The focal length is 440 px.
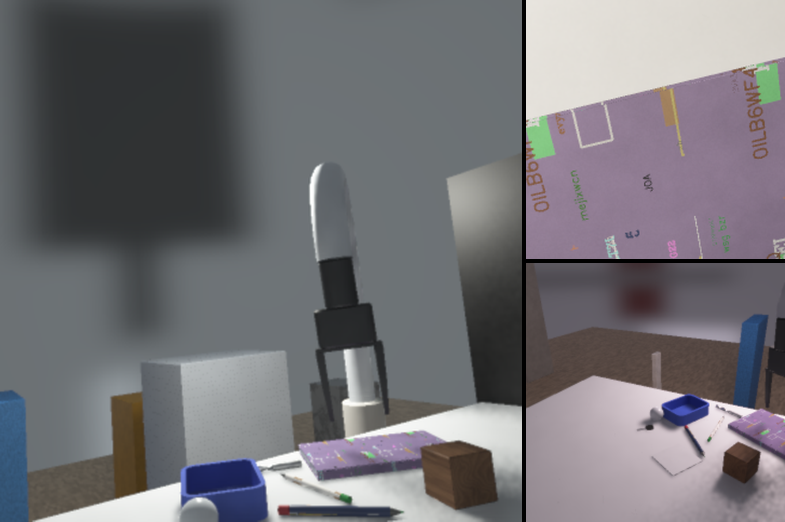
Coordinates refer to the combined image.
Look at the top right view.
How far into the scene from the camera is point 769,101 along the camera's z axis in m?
0.201

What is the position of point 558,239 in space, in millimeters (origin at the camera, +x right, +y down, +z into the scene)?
(-43, 49, 189)

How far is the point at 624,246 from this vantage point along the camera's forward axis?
7.75 inches

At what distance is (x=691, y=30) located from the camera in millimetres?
201

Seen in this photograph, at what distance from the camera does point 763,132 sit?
7.98 inches

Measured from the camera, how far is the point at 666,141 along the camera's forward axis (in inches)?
7.60

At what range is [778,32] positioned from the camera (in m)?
0.210

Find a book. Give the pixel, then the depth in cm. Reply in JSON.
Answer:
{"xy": [615, 237], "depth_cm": 19.5}

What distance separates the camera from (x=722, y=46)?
8.07 inches

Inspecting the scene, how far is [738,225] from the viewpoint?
20.8cm

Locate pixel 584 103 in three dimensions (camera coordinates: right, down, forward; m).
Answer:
(-0.032, -0.012, 0.195)
